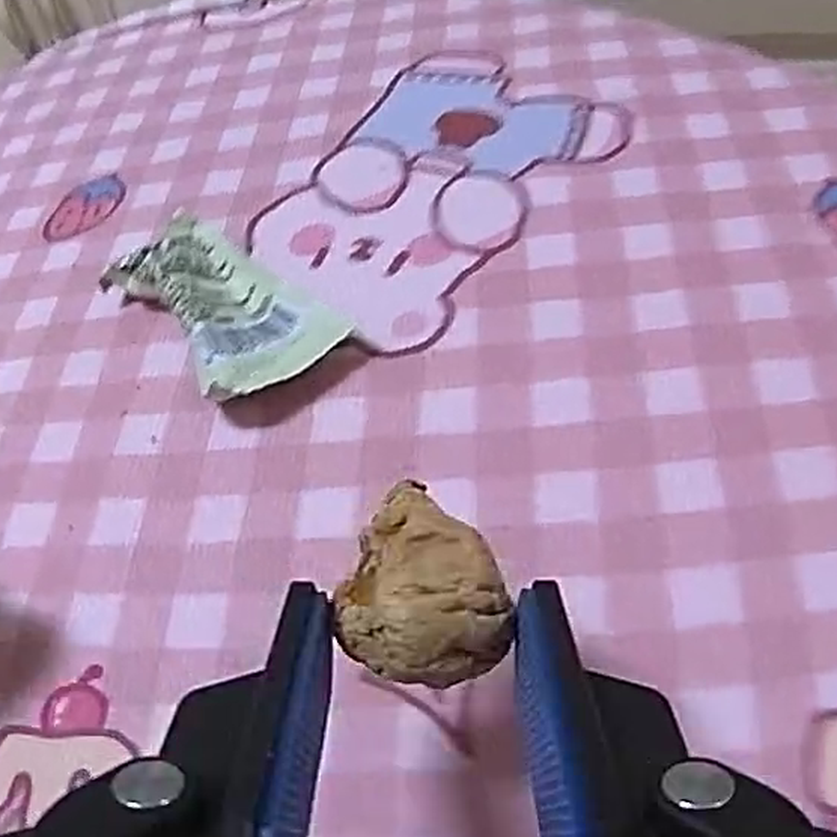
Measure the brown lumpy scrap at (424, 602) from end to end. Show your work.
Real size ≈ 2.5 cm
Endpoints: (360, 548), (496, 663)
Size in pixels = sqrt((496 - 360)^2 + (663 - 548)^2) = 178 px
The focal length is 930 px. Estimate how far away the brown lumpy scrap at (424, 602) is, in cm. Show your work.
Distance from the camera = focal length * real size / size in pixels = 930 * 2.5 / 178 = 13.1 cm
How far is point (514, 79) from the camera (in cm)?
28.7
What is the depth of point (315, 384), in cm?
21.3
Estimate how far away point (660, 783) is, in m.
0.080
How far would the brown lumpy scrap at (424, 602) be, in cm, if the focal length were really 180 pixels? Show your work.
Distance from the camera = focal length * real size / size in pixels = 180 * 2.5 / 178 = 2.5 cm
